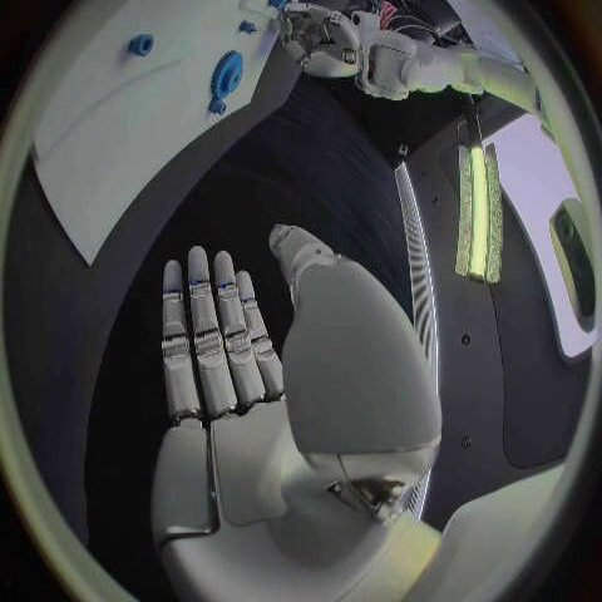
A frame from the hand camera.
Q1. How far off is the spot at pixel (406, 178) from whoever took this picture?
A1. 2.1 m

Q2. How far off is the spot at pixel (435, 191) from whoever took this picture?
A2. 1.6 m

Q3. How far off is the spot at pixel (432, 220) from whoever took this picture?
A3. 1.6 m

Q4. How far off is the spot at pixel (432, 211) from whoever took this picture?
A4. 1.6 m

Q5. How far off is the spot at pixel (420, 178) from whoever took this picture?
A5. 1.8 m

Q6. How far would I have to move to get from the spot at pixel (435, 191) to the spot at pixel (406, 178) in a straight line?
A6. 0.7 m

